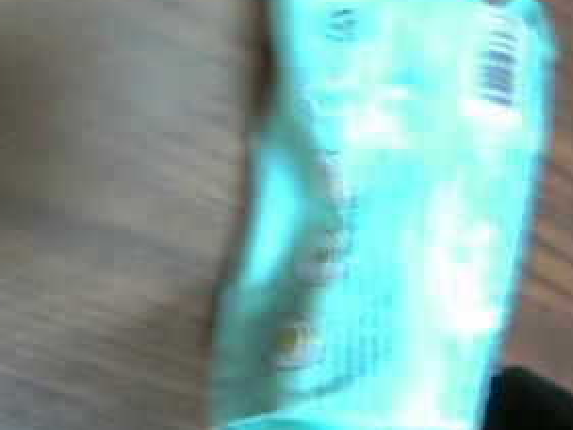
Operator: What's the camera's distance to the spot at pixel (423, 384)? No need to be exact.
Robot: 7 in
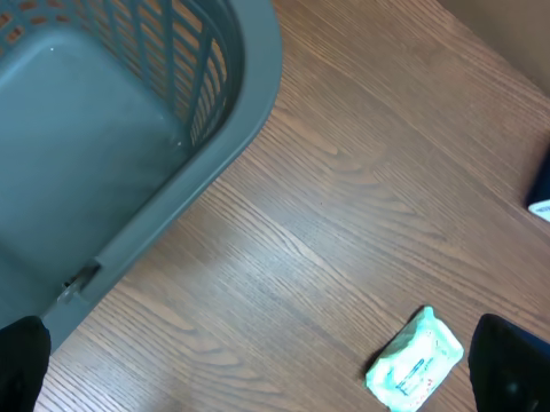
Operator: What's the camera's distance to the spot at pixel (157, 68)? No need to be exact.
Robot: 14 in
